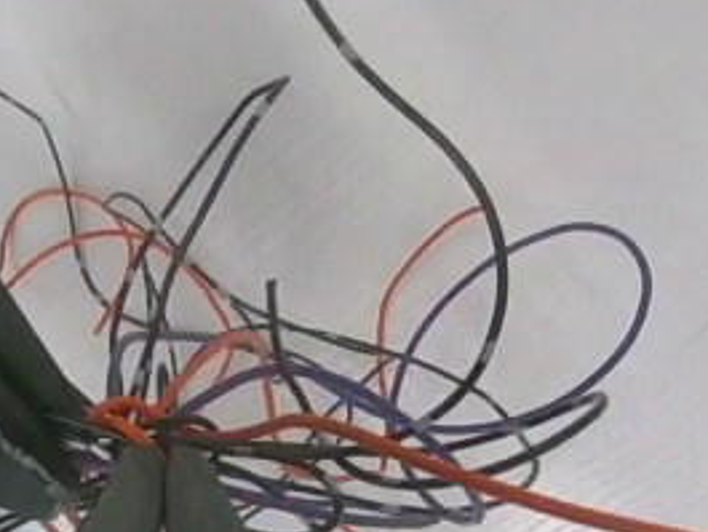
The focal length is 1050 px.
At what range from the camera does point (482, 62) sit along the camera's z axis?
34.2 cm

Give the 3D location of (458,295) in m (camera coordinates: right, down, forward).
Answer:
(0.031, 0.010, 0.331)

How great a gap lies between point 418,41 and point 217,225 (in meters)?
0.085

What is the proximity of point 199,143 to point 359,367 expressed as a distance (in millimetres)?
91

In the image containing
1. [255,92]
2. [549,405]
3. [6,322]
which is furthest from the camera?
[255,92]

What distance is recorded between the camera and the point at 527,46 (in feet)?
1.122

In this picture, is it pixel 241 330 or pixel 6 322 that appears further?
pixel 241 330

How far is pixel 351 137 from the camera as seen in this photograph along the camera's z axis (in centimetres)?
34.1

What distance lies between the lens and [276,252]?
337mm

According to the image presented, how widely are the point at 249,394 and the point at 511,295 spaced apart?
8.6 cm

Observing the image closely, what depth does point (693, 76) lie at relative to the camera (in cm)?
33.7

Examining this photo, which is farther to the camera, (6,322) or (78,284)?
(78,284)

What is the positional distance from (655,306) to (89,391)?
0.177 meters

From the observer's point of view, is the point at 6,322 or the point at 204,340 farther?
the point at 204,340

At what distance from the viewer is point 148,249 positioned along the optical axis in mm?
340

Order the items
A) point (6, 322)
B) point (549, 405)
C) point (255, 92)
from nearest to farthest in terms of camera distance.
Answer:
point (6, 322), point (549, 405), point (255, 92)

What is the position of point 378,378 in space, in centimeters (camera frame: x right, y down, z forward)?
(0.7, 3.5, 32.8)

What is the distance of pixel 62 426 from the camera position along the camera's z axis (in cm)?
14.9

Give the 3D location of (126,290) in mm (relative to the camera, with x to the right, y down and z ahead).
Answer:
(-75, 8, 338)

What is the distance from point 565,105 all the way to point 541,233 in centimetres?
4.0

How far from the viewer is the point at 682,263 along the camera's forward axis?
0.328 m

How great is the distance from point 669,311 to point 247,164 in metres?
0.136

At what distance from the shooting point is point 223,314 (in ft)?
1.099
